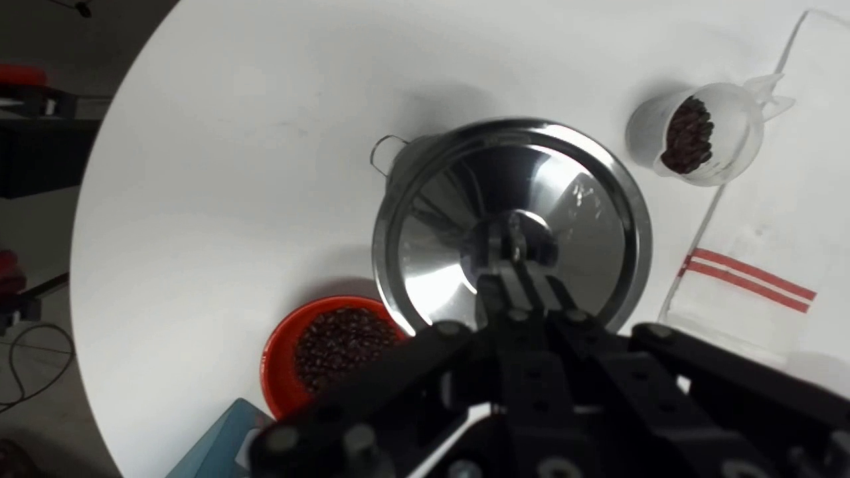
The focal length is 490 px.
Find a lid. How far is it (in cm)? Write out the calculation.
Location: (503, 170)
Opposite edges: (375, 228), (648, 222)
Apparent size = sqrt((648 - 375)^2 + (228 - 222)^2) = 273 px
Physical size ≈ 10.2 cm
Depth = focal length * physical size / apparent size = 490 * 10.2 / 273 = 18.3 cm
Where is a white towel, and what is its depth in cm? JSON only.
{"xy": [751, 291], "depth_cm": 52.7}
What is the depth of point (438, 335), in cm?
11.7
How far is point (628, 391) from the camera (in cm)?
9.4
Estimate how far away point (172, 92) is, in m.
0.449
